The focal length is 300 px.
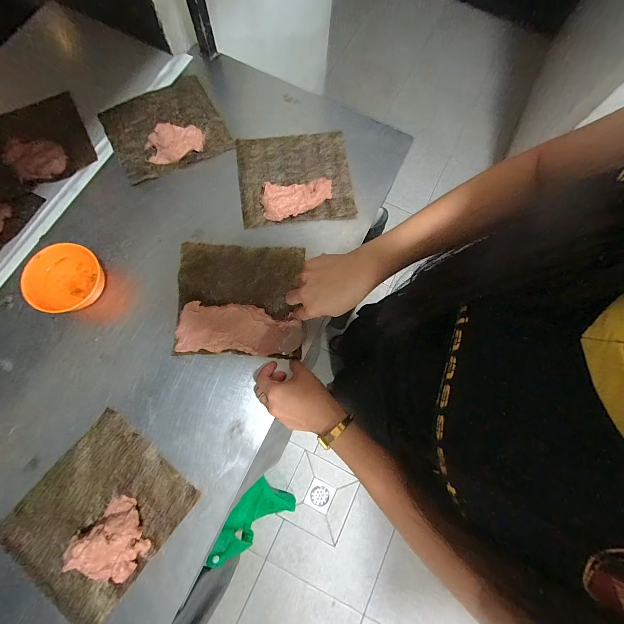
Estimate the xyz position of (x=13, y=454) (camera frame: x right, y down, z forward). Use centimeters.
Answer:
(-41.6, 19.9, 41.4)

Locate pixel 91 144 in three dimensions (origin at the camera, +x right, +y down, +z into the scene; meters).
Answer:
(-0.408, -0.310, 0.548)

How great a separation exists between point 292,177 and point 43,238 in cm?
43.4

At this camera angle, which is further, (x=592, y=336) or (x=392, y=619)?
(x=392, y=619)

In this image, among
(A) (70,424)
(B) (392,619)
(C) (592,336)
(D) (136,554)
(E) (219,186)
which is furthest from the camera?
(B) (392,619)

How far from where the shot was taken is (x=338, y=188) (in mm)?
546

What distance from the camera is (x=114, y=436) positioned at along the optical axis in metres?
0.425

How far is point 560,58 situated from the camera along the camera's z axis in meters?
1.315

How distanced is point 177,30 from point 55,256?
1.686 feet

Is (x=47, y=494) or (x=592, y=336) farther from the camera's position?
(x=47, y=494)

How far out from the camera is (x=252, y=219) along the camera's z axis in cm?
52.3

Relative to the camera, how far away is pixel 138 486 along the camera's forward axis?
408mm

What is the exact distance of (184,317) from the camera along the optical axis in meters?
0.463

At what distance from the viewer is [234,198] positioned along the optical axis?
1.743 ft

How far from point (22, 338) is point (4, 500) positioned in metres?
0.220

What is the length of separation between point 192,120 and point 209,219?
8.31 inches

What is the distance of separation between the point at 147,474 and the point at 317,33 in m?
1.522

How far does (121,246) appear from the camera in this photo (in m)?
0.506

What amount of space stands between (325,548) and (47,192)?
4.447 feet

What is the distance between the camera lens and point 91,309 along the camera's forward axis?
46.7 centimetres

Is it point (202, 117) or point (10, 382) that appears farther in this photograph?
point (202, 117)

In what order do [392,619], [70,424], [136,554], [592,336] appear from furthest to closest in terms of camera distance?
[392,619]
[70,424]
[136,554]
[592,336]

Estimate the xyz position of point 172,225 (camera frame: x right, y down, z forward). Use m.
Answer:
(-0.244, -0.151, 0.520)
